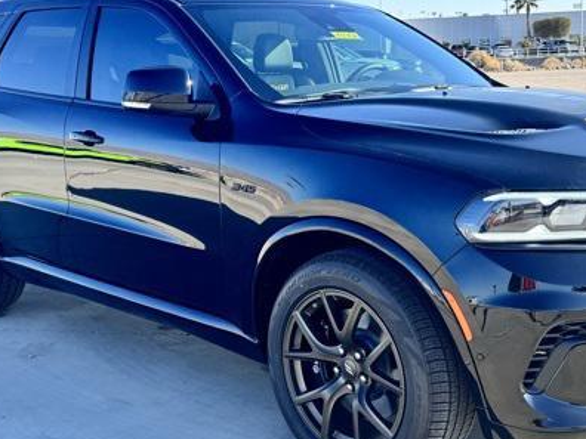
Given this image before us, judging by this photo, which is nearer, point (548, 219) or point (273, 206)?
point (548, 219)

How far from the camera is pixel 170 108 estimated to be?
129 inches

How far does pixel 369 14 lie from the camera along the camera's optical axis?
14.3 feet

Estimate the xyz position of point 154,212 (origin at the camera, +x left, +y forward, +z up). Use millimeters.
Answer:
(592, 3476, 32)

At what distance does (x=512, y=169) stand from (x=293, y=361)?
1142 mm

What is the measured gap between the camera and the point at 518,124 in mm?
2733

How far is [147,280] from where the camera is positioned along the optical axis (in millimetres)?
3642

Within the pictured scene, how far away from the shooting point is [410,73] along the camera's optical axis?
153 inches

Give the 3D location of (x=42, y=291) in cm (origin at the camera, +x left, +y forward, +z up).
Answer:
(172, 565, -50)

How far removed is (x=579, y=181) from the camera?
237 cm

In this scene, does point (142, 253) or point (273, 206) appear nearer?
point (273, 206)

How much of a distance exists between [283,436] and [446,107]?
150 cm

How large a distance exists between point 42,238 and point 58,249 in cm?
16

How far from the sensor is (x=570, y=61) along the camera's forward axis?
6197cm

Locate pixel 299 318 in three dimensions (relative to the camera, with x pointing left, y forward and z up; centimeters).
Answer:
(-3, 294, -37)

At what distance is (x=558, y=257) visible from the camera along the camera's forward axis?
232cm

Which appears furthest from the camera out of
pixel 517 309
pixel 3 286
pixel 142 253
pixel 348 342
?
pixel 3 286

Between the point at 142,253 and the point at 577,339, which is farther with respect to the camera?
the point at 142,253

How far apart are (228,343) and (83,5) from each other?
1.90 m

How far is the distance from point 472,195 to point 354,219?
17.6 inches

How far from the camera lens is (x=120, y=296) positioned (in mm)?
3807

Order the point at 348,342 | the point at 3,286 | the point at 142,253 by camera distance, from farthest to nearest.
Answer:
the point at 3,286, the point at 142,253, the point at 348,342

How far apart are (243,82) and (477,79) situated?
1477 millimetres
